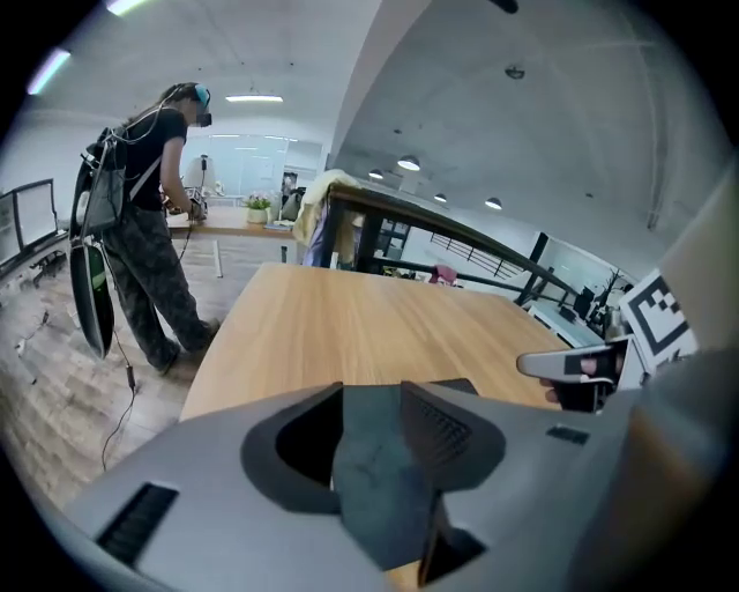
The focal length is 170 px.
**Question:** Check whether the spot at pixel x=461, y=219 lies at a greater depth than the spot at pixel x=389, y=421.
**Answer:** yes

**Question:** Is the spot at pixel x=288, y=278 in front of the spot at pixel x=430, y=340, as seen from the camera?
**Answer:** no

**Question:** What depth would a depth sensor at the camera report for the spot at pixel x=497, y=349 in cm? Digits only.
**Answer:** 36.8

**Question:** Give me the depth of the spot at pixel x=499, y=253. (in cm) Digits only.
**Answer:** 80.8

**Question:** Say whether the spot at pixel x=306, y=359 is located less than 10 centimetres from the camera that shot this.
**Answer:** no

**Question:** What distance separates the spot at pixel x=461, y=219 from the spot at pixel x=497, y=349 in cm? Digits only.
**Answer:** 708.2

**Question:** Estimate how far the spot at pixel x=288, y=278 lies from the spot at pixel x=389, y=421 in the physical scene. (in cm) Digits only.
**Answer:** 38.1

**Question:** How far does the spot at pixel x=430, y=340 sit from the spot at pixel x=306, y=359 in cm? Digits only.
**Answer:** 24.0

